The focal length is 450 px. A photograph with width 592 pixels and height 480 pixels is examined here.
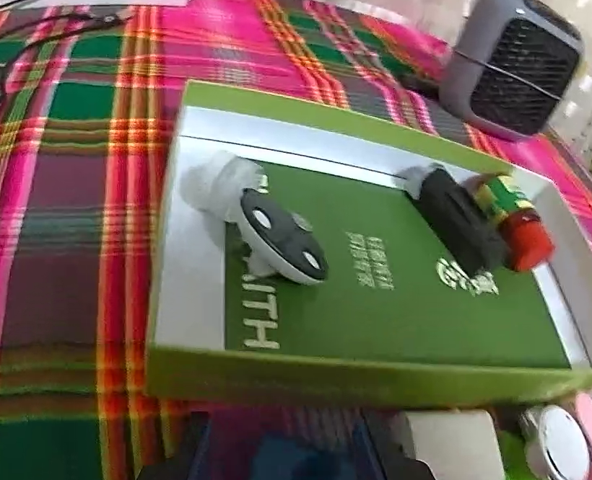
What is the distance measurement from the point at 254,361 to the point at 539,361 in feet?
0.539

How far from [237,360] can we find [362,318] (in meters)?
0.078

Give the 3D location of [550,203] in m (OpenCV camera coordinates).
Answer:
(0.171, -0.030, 0.265)

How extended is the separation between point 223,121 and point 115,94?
0.250 ft

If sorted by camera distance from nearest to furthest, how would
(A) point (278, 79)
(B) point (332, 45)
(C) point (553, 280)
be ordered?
(C) point (553, 280) < (A) point (278, 79) < (B) point (332, 45)

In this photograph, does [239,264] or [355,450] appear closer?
[355,450]

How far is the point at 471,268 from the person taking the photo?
220 mm

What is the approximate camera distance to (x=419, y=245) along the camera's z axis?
0.225m

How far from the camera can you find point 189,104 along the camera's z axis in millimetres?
210

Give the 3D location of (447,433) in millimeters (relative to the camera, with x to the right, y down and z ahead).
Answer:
(53, 65, 136)

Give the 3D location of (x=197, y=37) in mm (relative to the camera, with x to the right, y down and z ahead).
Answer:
(-76, -164, 324)

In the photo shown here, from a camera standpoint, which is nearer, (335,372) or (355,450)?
(355,450)

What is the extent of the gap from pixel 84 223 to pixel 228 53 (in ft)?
0.647

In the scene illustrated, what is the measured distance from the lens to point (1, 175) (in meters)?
0.176

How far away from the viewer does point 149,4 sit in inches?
14.11

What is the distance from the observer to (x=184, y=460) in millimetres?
86

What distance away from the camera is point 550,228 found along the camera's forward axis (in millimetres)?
264

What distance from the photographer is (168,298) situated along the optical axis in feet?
0.515

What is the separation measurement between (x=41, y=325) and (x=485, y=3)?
0.361 metres

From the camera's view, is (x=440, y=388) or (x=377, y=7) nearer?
(x=440, y=388)

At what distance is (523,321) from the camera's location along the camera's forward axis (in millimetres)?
216

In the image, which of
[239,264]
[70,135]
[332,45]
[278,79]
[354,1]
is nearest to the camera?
[239,264]
